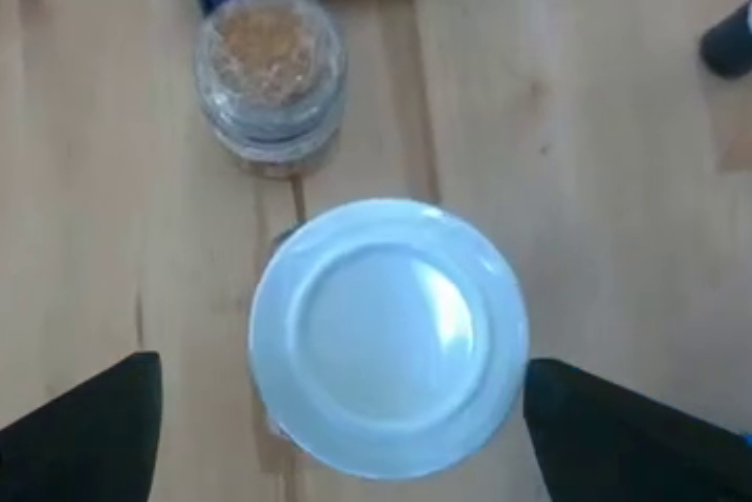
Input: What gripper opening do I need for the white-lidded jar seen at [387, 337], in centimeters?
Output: About 4.4 centimeters across.
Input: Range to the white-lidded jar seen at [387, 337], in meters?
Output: About 0.107 meters.
